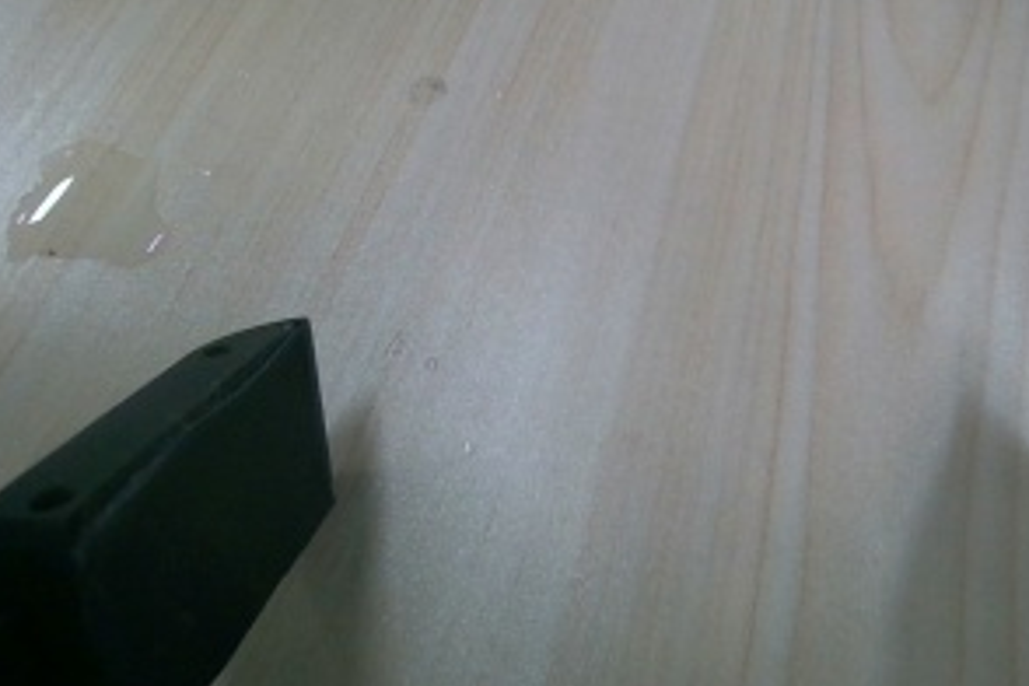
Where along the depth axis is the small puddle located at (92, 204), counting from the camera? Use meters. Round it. Its depth is about 0.11 m.
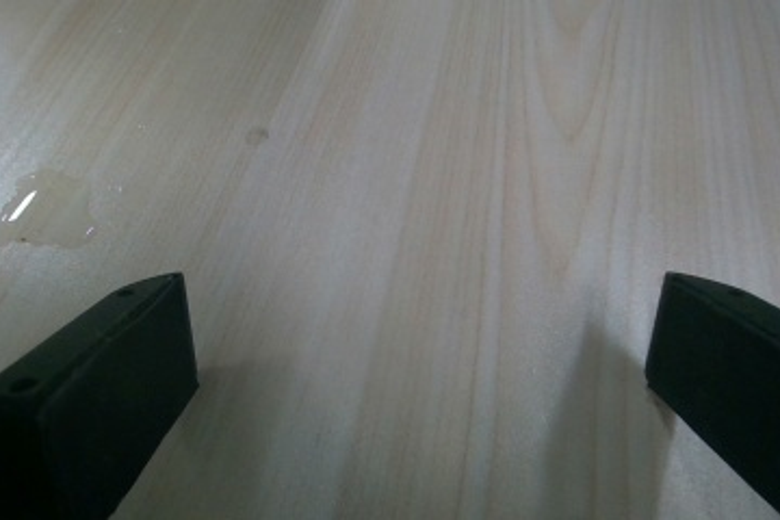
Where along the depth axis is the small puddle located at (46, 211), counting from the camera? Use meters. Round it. Its depth is about 0.11 m.
